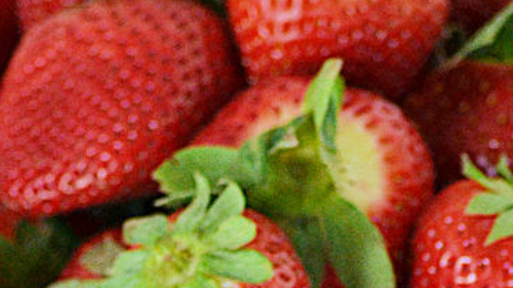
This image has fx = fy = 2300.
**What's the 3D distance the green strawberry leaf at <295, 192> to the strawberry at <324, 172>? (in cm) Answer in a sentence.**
As the crow flies, the green strawberry leaf at <295, 192> to the strawberry at <324, 172> is 0.6 centimetres.

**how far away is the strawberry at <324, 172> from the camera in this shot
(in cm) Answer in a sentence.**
From the lens, the strawberry at <324, 172> is about 41.7 centimetres away.

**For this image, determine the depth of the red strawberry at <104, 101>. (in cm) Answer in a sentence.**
In this image, the depth of the red strawberry at <104, 101> is roughly 43.5 centimetres.

